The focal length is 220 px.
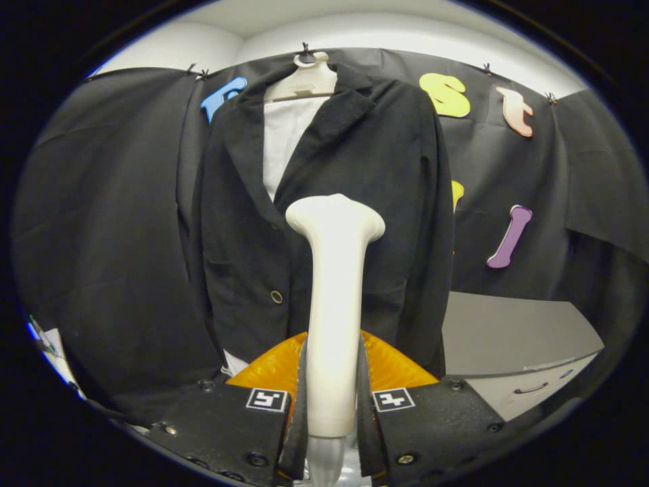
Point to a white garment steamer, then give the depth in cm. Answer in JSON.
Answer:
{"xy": [335, 284], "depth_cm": 12.8}

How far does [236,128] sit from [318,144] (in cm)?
16.1

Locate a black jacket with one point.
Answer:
[370,203]

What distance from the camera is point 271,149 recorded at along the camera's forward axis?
0.298m

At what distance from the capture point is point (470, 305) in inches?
15.34

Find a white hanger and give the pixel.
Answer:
(309, 78)

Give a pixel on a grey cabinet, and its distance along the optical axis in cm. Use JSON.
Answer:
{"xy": [506, 338], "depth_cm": 25.4}

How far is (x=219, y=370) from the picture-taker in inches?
44.08

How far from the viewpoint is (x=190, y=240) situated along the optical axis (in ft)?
1.323

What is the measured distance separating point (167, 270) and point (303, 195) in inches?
35.73

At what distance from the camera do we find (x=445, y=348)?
28.2cm

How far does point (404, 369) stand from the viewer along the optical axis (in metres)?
0.084

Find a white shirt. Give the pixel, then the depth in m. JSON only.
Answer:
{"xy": [286, 138], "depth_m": 0.287}

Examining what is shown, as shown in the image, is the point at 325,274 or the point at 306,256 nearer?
the point at 325,274

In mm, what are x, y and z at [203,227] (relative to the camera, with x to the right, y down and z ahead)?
(-224, -34, 358)

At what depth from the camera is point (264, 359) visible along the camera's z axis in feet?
0.322

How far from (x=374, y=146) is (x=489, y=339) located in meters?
0.418

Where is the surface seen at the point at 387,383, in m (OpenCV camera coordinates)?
(0.027, 0.072, 0.074)

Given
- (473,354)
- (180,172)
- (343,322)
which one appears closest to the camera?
(343,322)

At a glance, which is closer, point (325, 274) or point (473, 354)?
point (325, 274)

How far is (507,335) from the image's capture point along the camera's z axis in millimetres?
260

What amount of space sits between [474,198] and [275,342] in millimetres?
747

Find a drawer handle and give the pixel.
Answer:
[531,389]
